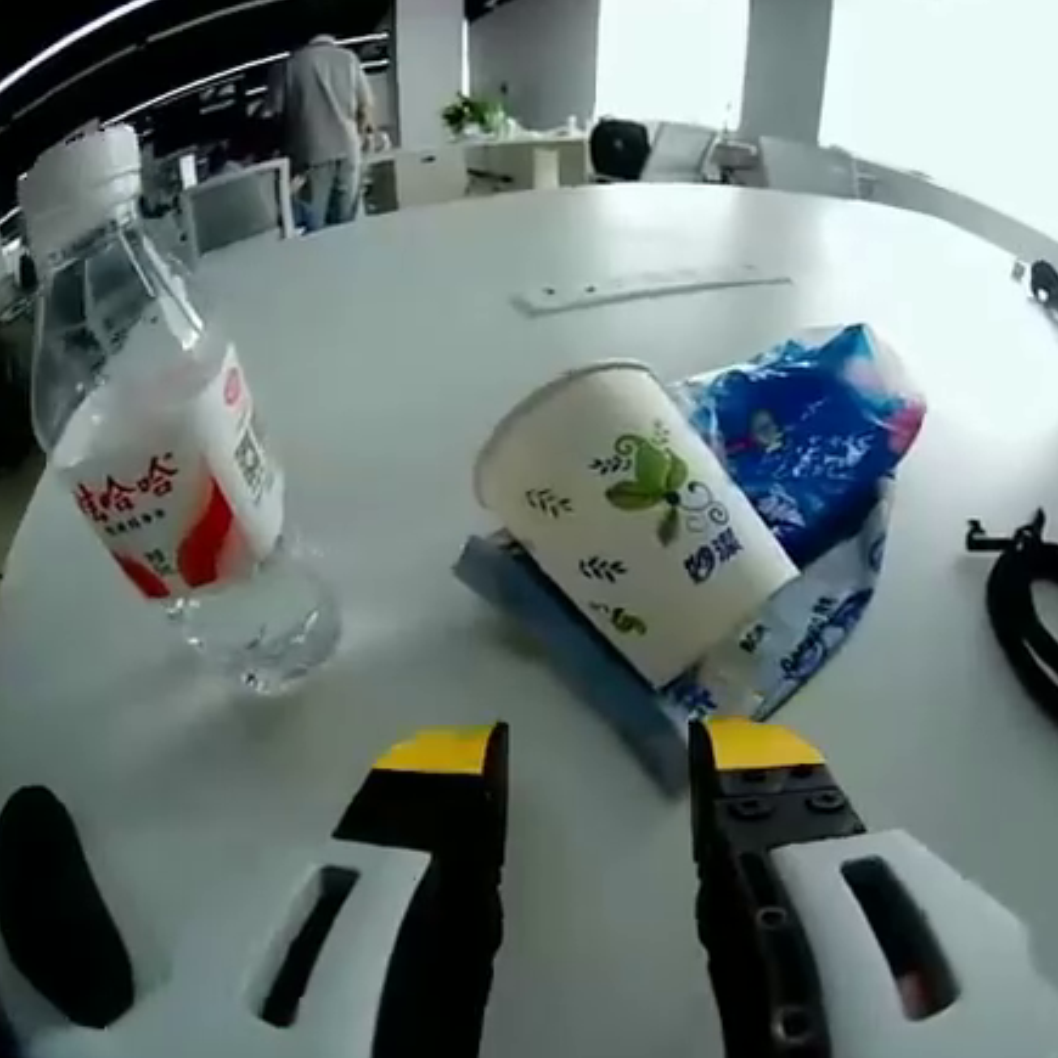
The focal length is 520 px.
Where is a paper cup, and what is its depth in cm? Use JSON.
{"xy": [633, 511], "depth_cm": 12.8}
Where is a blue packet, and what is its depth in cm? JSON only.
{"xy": [806, 431], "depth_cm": 21.1}
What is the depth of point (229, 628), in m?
0.12
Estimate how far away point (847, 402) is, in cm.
21.7
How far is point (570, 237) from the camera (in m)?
0.55
